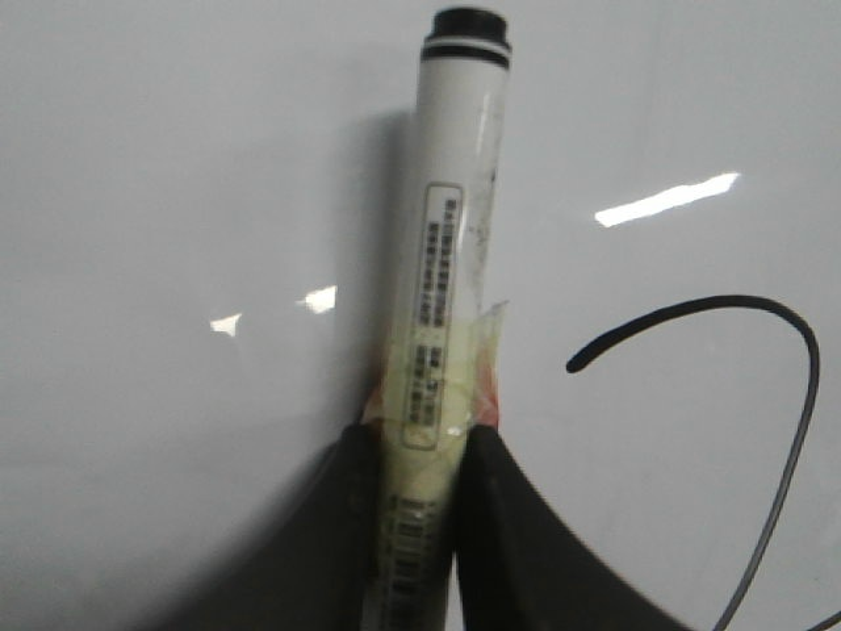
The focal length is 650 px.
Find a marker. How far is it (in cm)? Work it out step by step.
Pixel: (427, 414)
Opposite edges: (393, 316), (477, 324)
Apparent size = sqrt((477 - 393)**2 + (324 - 316)**2) = 84 px
Real size ~ 1.4 cm
Distance from the camera = focal length * real size / apparent size = 650 * 1.4 / 84 = 10.8 cm
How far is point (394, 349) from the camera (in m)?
0.105
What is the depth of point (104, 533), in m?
0.111
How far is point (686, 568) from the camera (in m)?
0.157
